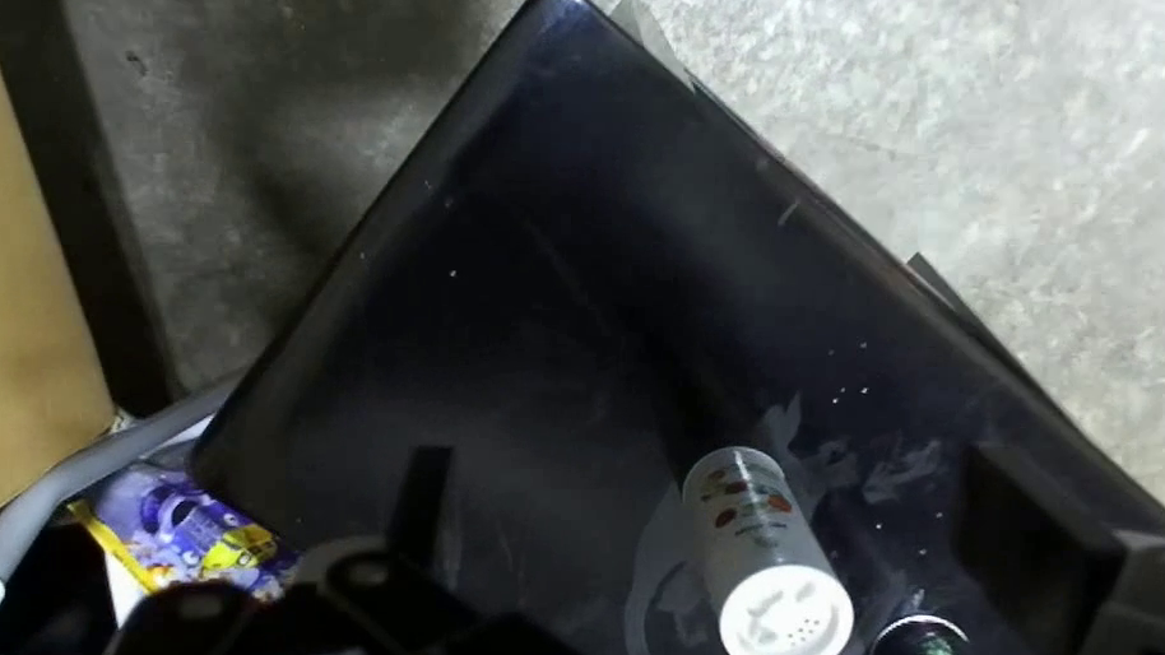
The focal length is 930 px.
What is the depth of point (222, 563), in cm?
79.5
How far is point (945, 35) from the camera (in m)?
0.945
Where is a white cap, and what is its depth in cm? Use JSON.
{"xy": [788, 607], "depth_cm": 28.6}
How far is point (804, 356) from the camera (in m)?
0.352
